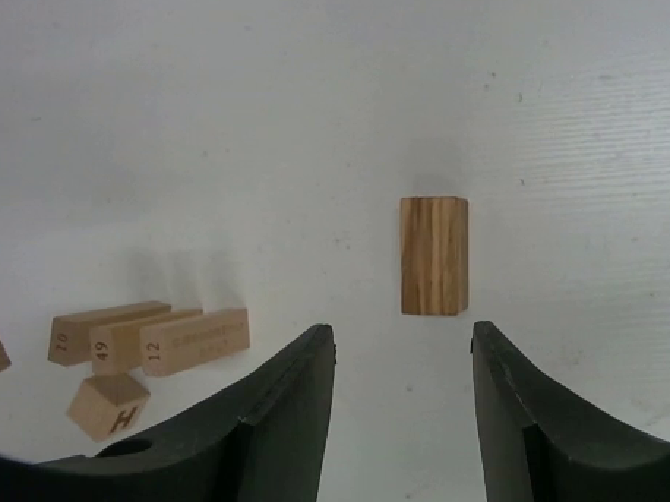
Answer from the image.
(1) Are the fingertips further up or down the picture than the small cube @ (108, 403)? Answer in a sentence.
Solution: The fingertips are further up in the picture.
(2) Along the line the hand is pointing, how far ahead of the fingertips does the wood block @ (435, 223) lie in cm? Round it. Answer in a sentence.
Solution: The forward offset of the wood block @ (435, 223) from the gripper's fingertips along the gripper's axis is 12cm.
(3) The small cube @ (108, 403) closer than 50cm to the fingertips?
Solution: yes
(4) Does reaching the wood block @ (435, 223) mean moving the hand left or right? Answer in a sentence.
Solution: To bring the tool in line with the wood block @ (435, 223), nudge it right.
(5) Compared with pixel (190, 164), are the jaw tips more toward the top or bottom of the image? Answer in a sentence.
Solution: The jaw tips are nearer the bottom of the image than pixel (190, 164).
